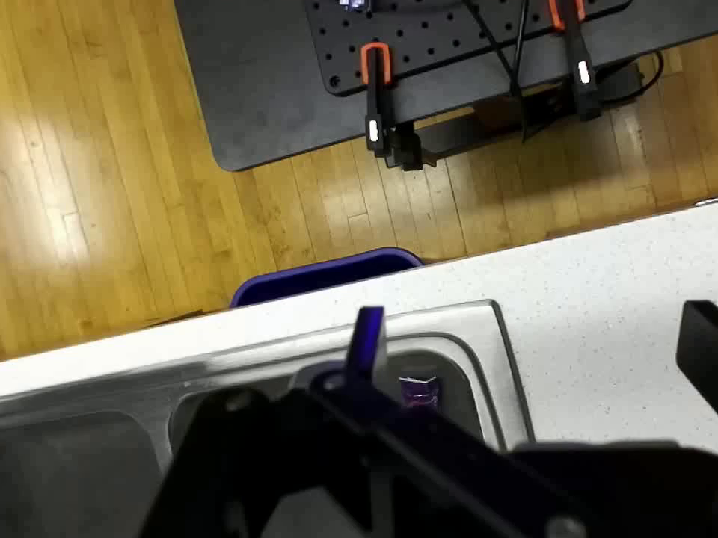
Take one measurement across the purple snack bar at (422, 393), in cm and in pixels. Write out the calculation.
Actual size ≈ 4.7 cm
Endpoints: (402, 393), (439, 393)
Size in the image = 439 - 402 = 37 px
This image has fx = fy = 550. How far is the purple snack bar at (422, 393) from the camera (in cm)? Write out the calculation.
Depth = focal length × actual size / size in the image = 550 × 4.7 / 37 = 69.9 cm
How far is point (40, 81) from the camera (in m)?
1.59
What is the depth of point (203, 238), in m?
1.55
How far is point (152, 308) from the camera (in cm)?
160.8
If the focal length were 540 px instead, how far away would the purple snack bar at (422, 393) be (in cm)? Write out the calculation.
Depth = focal length × actual size / size in the image = 540 × 4.7 / 37 = 68.6 cm
